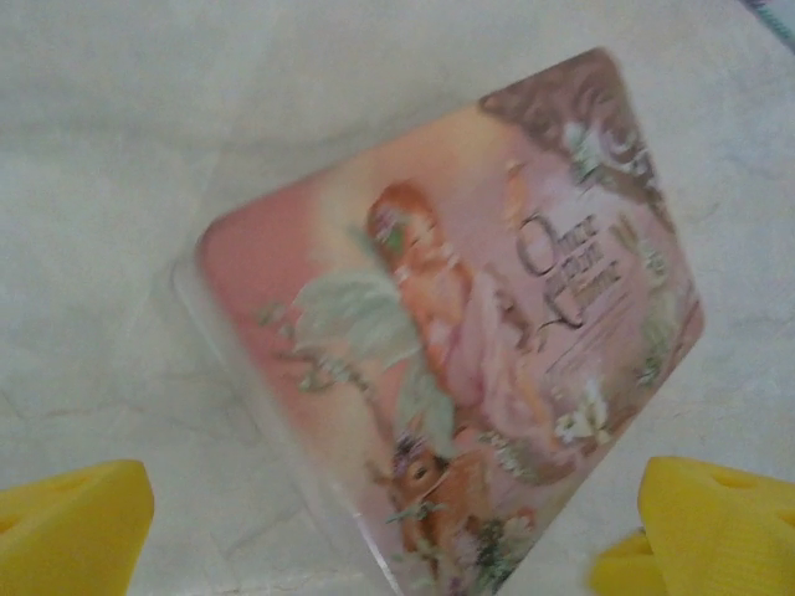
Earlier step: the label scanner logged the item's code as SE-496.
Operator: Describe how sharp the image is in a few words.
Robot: soft and slightly blurry
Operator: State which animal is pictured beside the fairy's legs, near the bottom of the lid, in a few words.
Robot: a brown fawn
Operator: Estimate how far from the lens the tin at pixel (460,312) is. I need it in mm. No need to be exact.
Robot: 194 millimeters
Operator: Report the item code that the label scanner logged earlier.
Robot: SE-496
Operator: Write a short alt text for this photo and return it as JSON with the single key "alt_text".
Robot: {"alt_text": "A pink box decorated with a winged fairy and a fawn, lying on a pale surface between yellow gripper fingers."}
